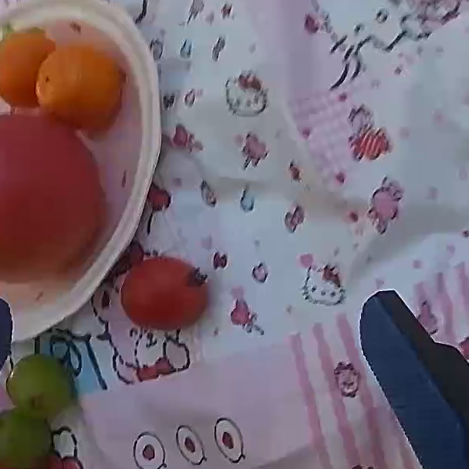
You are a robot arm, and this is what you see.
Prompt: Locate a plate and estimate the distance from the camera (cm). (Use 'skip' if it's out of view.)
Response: (146, 148), 21 cm

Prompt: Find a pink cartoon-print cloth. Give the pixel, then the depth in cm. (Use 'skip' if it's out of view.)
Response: (440, 38), 16 cm

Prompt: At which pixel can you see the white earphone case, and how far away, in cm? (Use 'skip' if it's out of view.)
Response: skip

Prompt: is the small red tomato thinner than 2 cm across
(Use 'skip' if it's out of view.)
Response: No

